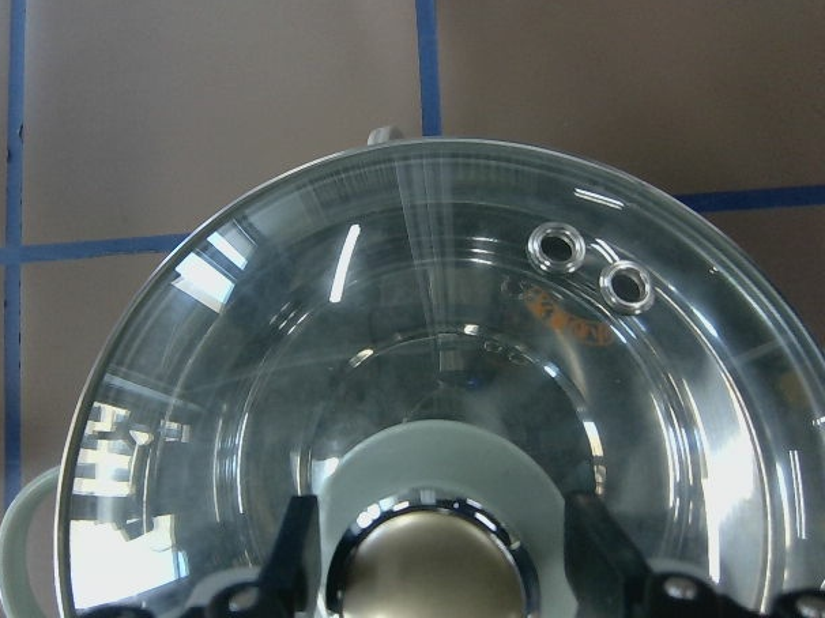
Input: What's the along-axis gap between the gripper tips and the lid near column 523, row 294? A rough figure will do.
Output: The lid near column 523, row 294: 11 cm.
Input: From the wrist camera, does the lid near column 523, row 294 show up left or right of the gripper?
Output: Right, judging by the image.
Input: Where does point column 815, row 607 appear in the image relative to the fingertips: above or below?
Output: In the image, point column 815, row 607 is below the fingertips.
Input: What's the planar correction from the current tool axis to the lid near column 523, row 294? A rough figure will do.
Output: Shift 4 cm right and 5 cm up.
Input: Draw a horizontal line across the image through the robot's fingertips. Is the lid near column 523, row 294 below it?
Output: No.
